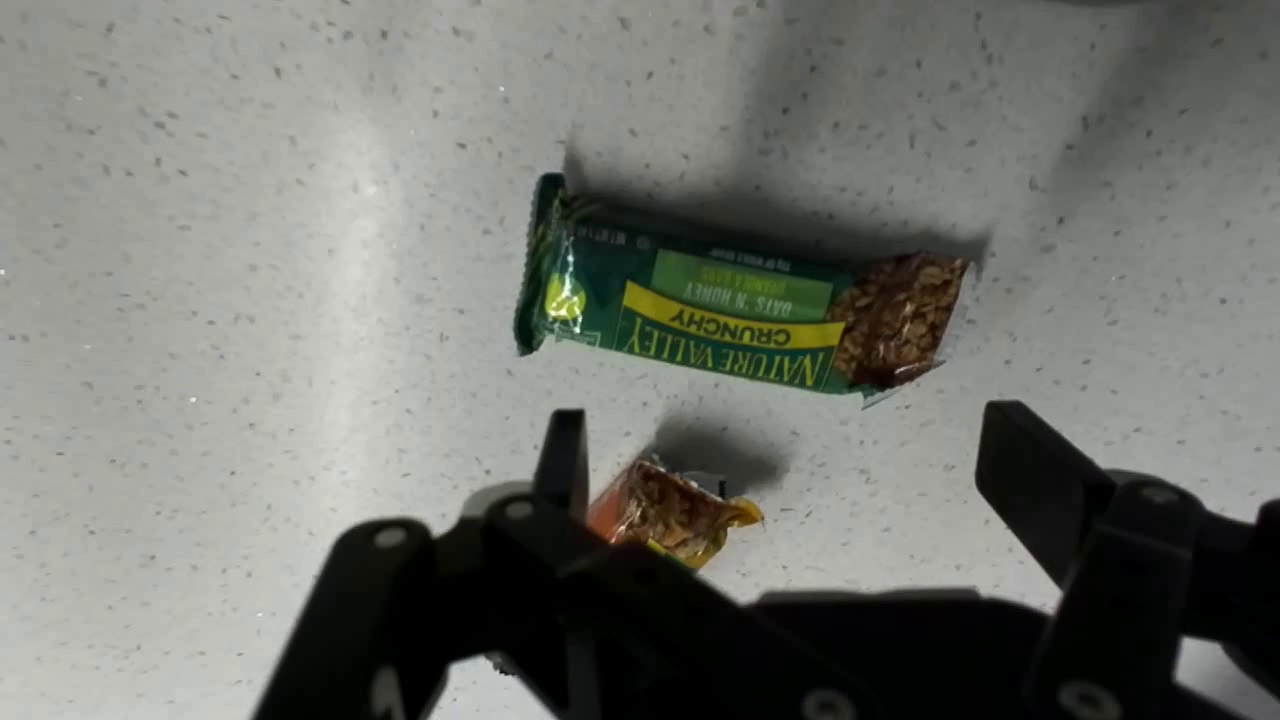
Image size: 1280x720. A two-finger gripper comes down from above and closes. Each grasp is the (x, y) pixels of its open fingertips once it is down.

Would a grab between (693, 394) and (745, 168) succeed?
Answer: Yes

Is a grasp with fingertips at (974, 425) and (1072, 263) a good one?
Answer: No

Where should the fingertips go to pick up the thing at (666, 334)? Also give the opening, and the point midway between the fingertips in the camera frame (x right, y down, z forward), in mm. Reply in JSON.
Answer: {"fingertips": [[706, 385], [781, 187]], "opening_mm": 71, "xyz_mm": [30, -18, 230]}

